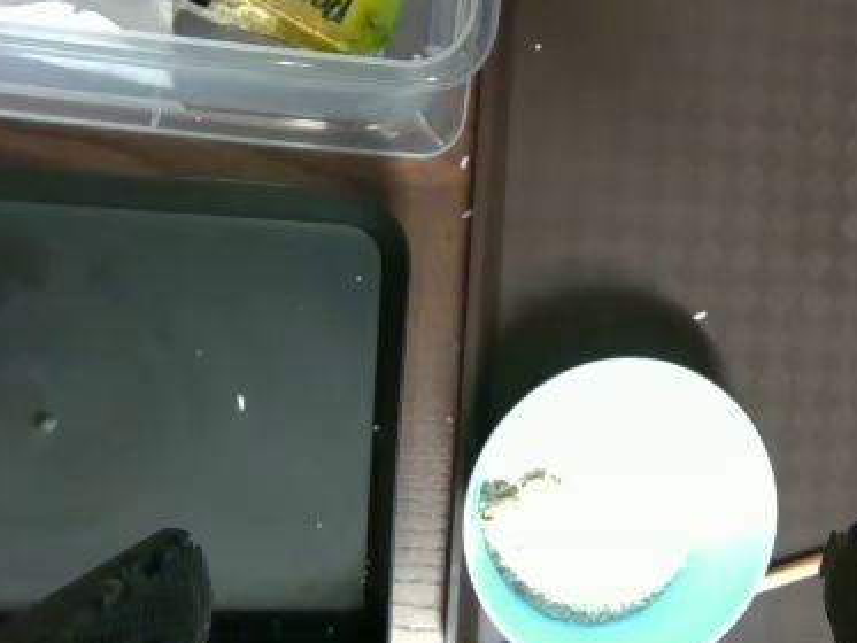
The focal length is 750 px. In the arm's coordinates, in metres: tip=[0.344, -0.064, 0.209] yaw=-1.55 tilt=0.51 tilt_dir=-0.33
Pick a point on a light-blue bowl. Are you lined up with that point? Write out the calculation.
Light-blue bowl: pixel (630, 412)
Where the gripper would land: (409, 391)
Gap right in the picture ~ 0.090 m
Gap up in the picture ~ -0.008 m
Picture right, in the arm's axes = (cos(yaw), sin(yaw)) = (cos(-1.55), sin(-1.55)) = (0.021, -1.000)
Picture up, in the arm's axes = (-sin(yaw), cos(yaw)) = (1.000, 0.021)
Move = gap right * picture right + gap up * picture up = 0.090 * (0.021, -1.000) + (-0.008) * (1.000, 0.021) = (-0.006, -0.090) m
Goal = tip + move = (0.344, -0.064) + (-0.006, -0.090) = (0.338, -0.154) m
Distance to move = sqrt((-0.006)**2 + (-0.090)**2) = 0.090 m
Lined up (within 0.02 m)? 0.090 >= 0.02, so no
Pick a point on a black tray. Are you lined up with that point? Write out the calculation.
Black tray: pixel (12, 228)
Where the gripper would land: (409, 391)
Gap right in the picture ~ -0.152 m
Gap up in the picture ~ 0.062 m
Picture right, in the arm's axes = (cos(yaw), sin(yaw)) = (cos(-1.55), sin(-1.55)) = (0.021, -1.000)
Picture up, in the arm's axes = (-sin(yaw), cos(yaw)) = (1.000, 0.021)
Move = gap right * picture right + gap up * picture up = -0.152 * (0.021, -1.000) + 0.062 * (1.000, 0.021) = (0.059, 0.153) m
Goal = tip + move = (0.344, -0.064) + (0.059, 0.153) = (0.403, 0.089) m
Distance to move = sqrt(0.059**2 + 0.153**2) = 0.164 m
Lined up (within 0.02 m)? 0.164 >= 0.02, so no
